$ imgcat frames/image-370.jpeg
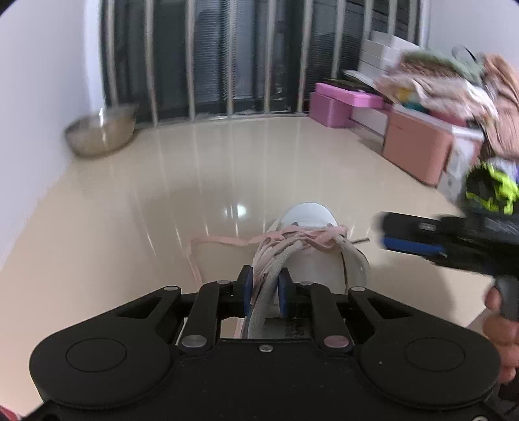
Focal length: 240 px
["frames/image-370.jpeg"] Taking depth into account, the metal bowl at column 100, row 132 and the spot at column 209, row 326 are 626 mm apart.
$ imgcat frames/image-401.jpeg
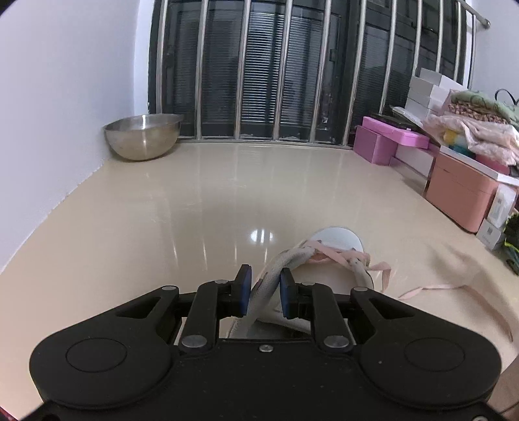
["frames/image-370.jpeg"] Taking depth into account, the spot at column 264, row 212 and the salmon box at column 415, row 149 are 379 mm apart.
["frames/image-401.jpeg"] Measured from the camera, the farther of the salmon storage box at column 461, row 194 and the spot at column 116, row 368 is the salmon storage box at column 461, row 194.
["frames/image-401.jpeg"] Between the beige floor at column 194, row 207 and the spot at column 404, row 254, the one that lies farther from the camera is the beige floor at column 194, row 207.
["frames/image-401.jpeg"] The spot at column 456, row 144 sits 439 mm from the camera.
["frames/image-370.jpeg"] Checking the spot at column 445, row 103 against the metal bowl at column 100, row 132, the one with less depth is the spot at column 445, row 103.
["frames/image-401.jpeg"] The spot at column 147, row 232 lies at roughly 320 mm from the camera.
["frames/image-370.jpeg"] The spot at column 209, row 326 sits 65 mm from the camera.
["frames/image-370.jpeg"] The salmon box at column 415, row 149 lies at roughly 452 mm from the camera.
